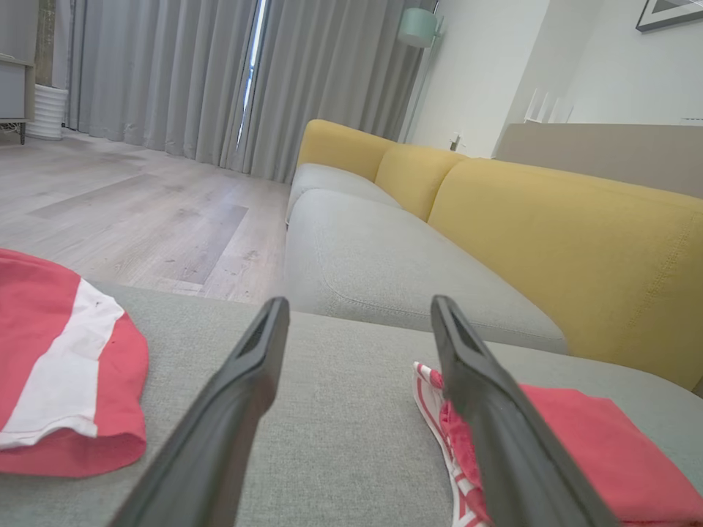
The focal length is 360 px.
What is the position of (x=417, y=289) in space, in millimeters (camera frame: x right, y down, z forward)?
(123, 49, 669)

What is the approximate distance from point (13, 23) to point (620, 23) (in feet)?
11.45

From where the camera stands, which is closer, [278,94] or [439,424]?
[439,424]

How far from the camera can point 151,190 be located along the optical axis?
6.711ft

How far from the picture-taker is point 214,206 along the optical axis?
2094 mm

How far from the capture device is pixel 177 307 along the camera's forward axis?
362mm

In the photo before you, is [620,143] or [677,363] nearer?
[677,363]

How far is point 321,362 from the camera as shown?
32.3 cm

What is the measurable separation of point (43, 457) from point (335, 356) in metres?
0.22

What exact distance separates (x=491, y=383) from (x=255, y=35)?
147.03 inches

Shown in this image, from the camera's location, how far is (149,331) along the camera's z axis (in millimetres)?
305

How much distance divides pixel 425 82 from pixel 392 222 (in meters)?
2.42

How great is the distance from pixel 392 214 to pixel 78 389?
3.949 feet

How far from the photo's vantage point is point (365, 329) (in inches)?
16.46

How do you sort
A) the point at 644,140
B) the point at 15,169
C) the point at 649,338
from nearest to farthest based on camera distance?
1. the point at 649,338
2. the point at 644,140
3. the point at 15,169

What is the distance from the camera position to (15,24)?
2.27 metres

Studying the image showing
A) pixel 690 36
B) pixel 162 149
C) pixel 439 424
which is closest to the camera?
pixel 439 424

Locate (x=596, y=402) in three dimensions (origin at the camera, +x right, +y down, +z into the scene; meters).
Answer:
(0.210, 0.119, 0.293)

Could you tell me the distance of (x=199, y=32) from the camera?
119.61 inches

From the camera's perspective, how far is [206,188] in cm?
245.2

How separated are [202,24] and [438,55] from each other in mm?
1977

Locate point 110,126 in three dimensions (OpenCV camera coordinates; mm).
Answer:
(-2095, -1192, 3143)

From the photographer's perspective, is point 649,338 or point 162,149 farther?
point 162,149
